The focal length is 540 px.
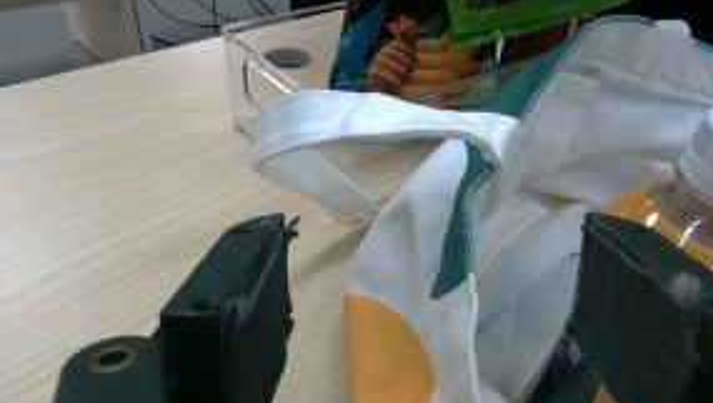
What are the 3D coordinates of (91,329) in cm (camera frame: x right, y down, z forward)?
(-13.2, 6.4, 27.7)

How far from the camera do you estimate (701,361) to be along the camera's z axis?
6.6 centimetres

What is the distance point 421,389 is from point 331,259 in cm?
14.4

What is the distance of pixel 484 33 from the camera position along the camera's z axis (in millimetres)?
346

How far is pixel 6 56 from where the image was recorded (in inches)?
76.35

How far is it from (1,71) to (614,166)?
2.059 m

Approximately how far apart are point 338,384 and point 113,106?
0.315 metres

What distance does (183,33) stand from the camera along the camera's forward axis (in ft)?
7.009

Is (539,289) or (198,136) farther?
(198,136)

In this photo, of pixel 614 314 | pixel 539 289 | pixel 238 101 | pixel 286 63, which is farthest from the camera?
pixel 286 63

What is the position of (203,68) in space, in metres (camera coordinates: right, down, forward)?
(-0.141, -0.123, 0.519)

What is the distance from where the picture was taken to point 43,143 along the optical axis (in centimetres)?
40.3

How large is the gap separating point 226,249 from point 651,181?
307 mm

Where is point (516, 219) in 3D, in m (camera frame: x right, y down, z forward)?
(0.102, 0.011, 0.338)

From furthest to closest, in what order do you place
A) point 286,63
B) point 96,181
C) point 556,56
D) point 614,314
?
point 286,63 → point 96,181 → point 556,56 → point 614,314

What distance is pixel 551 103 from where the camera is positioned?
29.3 centimetres

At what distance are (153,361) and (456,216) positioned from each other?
121 mm

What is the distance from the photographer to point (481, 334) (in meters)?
0.272

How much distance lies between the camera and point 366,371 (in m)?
0.210

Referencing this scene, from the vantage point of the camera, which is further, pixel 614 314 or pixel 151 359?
pixel 614 314

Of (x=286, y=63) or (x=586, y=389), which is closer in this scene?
(x=586, y=389)

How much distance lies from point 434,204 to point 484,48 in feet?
0.762

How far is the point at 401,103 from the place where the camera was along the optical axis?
0.189 metres
